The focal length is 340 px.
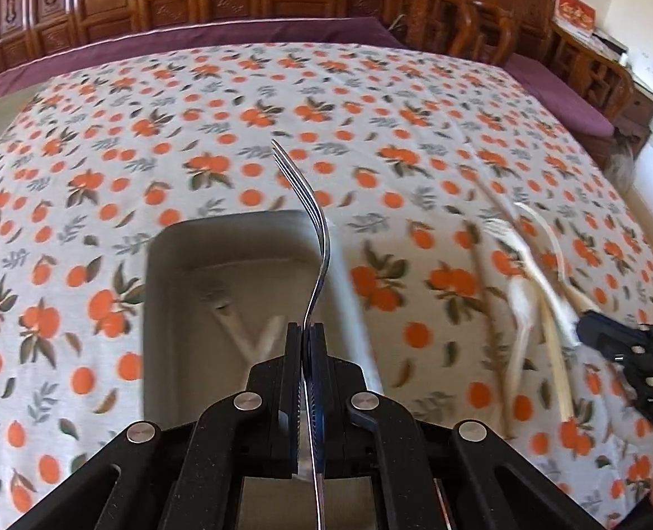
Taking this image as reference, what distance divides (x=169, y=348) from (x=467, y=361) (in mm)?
213

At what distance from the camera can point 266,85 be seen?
0.428 metres

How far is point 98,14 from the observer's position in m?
0.773

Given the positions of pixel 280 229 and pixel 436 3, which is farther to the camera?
pixel 436 3

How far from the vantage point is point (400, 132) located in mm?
391

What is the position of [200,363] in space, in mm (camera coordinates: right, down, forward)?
(-83, 67, 212)

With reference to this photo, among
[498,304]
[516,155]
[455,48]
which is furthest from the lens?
[455,48]

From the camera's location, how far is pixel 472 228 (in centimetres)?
31.3

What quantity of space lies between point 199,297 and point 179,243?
0.044 m

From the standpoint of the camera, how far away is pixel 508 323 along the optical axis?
258mm

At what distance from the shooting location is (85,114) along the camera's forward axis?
36.6 centimetres

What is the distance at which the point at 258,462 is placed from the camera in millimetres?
67

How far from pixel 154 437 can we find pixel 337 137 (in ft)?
1.185

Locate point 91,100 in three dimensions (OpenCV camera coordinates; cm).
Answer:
(-35.3, -24.6, 38.7)

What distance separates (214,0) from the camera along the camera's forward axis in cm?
87.1

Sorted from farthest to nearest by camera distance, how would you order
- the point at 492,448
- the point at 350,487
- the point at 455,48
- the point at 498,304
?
the point at 455,48
the point at 498,304
the point at 350,487
the point at 492,448

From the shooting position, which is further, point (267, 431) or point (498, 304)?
point (498, 304)

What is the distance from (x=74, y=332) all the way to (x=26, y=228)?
0.150 metres

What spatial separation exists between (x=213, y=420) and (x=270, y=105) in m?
0.405

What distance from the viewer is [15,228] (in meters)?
0.247

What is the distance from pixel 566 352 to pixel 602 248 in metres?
0.183

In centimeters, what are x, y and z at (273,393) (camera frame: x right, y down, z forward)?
(-1.4, 3.5, 8.8)

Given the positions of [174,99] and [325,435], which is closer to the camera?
[325,435]
